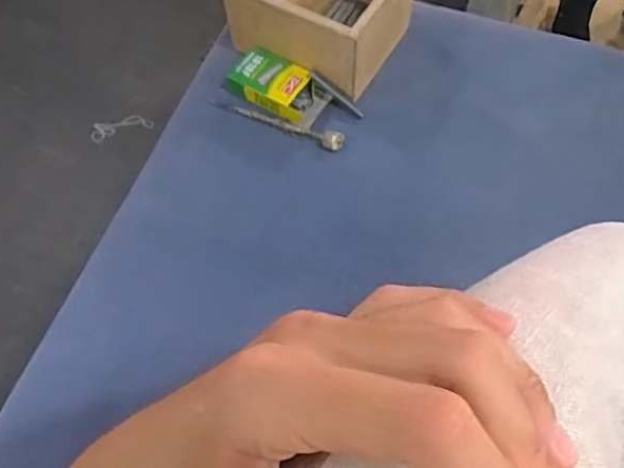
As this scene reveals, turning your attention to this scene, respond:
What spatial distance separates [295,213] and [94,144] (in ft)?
3.91

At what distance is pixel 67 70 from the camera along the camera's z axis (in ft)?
6.27

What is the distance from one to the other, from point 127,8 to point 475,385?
2.24m

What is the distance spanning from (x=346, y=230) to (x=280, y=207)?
96 mm

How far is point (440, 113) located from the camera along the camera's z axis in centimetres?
86.8

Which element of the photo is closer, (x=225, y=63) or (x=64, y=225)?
(x=225, y=63)

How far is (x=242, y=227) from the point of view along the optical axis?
31.54 inches

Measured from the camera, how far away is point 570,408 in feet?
0.59

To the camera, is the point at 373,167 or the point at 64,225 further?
the point at 64,225

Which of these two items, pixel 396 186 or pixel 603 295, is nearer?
pixel 603 295

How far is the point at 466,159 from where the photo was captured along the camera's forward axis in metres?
0.82

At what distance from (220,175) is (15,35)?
1.54 m

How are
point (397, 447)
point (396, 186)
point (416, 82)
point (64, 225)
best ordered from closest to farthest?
point (397, 447)
point (396, 186)
point (416, 82)
point (64, 225)

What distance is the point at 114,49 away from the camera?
1975 millimetres

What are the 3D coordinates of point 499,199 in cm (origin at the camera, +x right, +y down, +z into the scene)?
(25.7, -4.7, 79.7)

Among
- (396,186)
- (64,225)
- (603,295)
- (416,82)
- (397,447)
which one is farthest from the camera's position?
(64,225)

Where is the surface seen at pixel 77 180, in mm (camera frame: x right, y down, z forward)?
(-685, -156, 1753)

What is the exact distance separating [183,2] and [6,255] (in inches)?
42.55

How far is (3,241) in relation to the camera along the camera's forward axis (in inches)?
65.45

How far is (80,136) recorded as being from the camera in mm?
1781

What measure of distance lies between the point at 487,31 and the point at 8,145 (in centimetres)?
138.1

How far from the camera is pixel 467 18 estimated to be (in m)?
0.97

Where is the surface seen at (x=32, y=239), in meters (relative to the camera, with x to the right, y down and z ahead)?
(-0.786, 0.016, 1.690)
